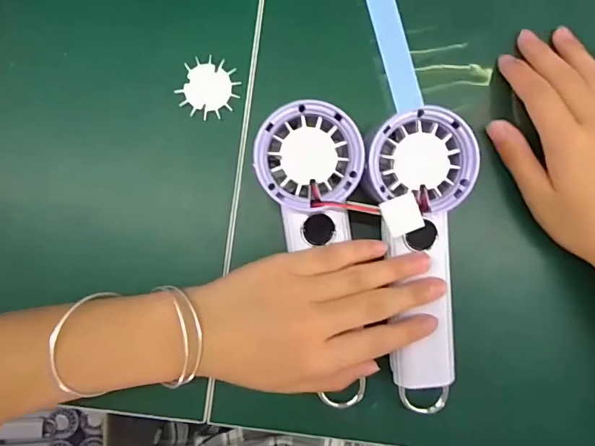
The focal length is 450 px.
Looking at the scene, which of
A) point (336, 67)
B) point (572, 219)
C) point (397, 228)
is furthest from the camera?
point (336, 67)

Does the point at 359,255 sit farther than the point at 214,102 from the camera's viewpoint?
No

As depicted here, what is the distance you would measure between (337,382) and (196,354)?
8.5cm

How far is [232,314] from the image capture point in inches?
10.73

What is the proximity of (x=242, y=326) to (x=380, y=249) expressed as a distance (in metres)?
0.095

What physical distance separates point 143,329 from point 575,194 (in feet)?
0.917

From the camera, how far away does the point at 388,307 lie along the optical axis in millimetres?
266

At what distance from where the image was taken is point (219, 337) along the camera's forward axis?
27.0 centimetres

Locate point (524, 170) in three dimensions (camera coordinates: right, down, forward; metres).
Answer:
(0.150, -0.035, 0.298)

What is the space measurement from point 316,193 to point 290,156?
26mm

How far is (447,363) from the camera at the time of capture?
0.950ft

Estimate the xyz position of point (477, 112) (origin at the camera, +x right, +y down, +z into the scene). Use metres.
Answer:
(0.131, -0.080, 0.326)

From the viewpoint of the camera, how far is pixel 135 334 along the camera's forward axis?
0.275 meters

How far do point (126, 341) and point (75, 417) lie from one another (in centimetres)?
75.2

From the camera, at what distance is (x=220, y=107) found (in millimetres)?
314

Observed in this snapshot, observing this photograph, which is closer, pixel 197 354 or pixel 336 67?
pixel 197 354

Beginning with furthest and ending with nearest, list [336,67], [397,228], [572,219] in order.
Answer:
[336,67]
[572,219]
[397,228]

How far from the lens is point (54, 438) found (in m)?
0.860

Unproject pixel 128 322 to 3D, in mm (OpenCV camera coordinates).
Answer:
(-104, 61, 277)

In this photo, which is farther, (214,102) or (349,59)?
(349,59)

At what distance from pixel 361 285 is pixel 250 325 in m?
0.070

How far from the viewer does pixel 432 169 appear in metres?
0.265

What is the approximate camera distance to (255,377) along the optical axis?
26.4 cm
